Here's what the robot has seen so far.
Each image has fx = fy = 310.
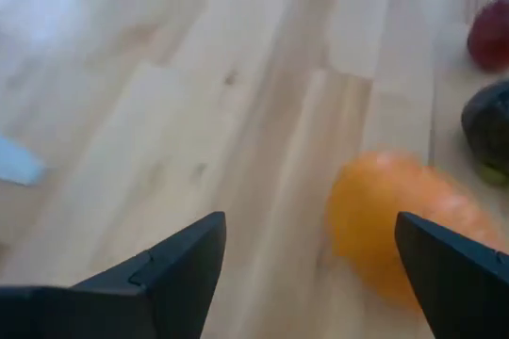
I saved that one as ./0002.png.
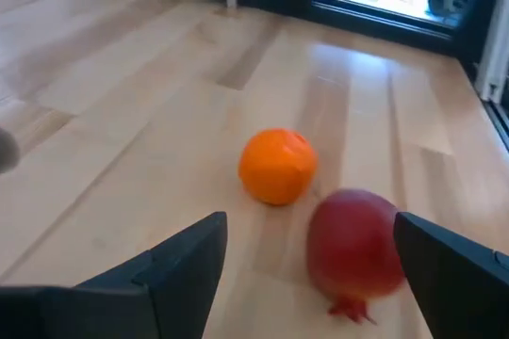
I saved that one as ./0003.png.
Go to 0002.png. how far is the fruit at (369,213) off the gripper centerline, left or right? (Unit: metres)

0.028 m right.

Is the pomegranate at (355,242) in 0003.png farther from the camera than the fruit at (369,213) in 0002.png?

No.

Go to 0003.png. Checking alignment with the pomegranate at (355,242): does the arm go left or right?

Right.

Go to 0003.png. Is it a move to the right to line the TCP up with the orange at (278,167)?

No.

